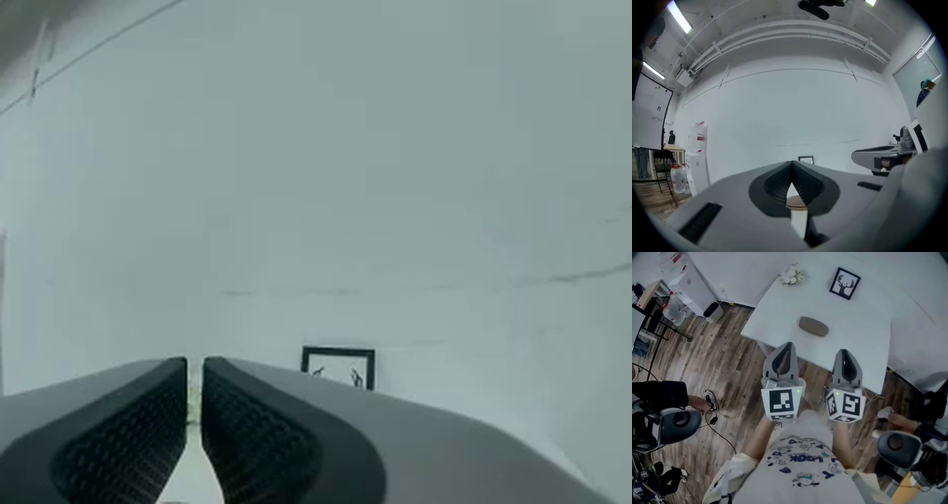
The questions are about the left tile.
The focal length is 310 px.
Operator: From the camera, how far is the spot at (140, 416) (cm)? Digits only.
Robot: 7.7
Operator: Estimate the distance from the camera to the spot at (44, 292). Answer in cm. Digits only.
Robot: 91.8
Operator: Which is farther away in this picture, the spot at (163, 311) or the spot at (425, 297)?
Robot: spot at (163, 311)
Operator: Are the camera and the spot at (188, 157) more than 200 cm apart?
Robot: Nope
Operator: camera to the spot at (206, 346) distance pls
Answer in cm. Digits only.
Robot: 76.2
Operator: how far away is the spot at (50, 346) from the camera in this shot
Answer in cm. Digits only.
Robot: 88.6
